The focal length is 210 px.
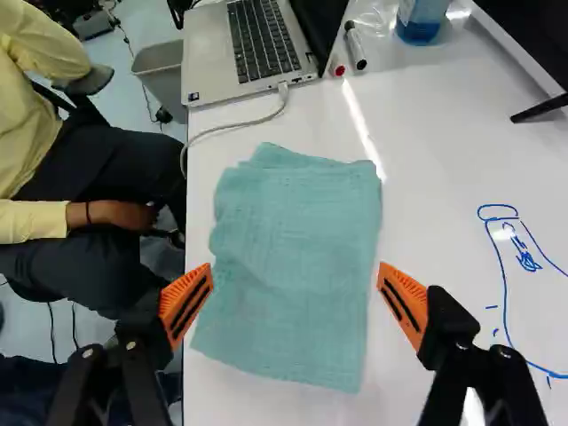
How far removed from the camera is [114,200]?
56.4 cm

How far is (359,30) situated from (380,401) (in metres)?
0.539

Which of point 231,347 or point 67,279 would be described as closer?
point 231,347

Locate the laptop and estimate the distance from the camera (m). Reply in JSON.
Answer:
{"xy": [208, 59], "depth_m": 0.372}

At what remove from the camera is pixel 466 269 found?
8.27 inches

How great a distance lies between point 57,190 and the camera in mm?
506

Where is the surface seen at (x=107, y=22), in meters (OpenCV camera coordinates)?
(-1.925, -2.068, 2.102)

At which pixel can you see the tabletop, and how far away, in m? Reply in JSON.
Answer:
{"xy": [426, 177], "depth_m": 0.255}

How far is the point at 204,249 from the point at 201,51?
37.6cm

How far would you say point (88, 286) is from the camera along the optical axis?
46.0cm

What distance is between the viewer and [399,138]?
0.282 meters

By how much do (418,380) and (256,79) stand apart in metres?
0.427

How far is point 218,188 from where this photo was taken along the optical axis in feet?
0.848

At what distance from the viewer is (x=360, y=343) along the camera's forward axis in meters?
0.185

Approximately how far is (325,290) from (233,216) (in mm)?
125

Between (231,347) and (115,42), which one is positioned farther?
(115,42)

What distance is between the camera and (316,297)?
19.9cm

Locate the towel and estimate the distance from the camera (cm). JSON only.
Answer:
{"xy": [293, 256], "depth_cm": 21.4}

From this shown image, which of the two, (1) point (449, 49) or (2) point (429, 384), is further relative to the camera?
(1) point (449, 49)

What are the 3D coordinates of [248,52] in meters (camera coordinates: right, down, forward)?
(-0.078, -0.292, 0.366)
